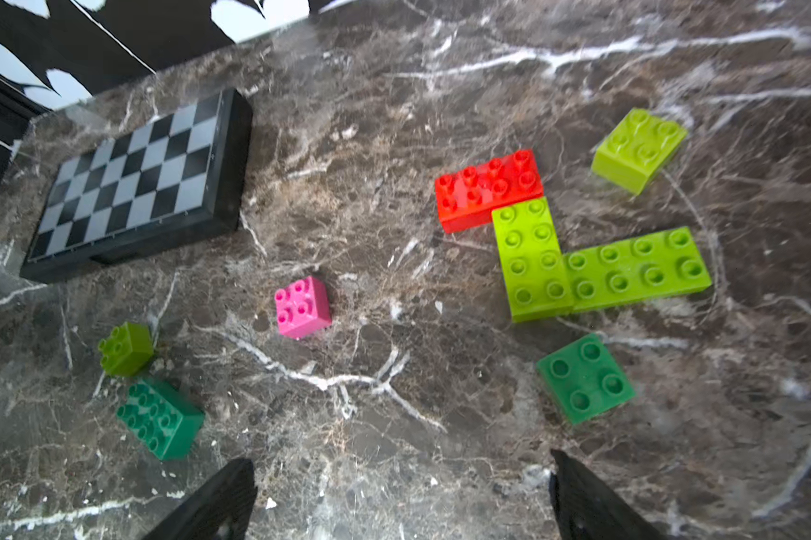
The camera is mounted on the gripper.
Q1. Across, is the dark green square brick at (584, 379) bigger than 1.4 cm?
A1. yep

Q2. How much length does the long dark green brick at (160, 419) have? I need it in centimetres. Leave out the unit.
A2. 6.6

Q3. For this image, determine the depth of the dark green square brick at (584, 379). I need it in centimetres. Leave out the unit.
A3. 15.4

Q4. Which of these two is further from the camera: the chequered board at (139, 179), the small lime brick at (125, 349)?
A4. chequered board

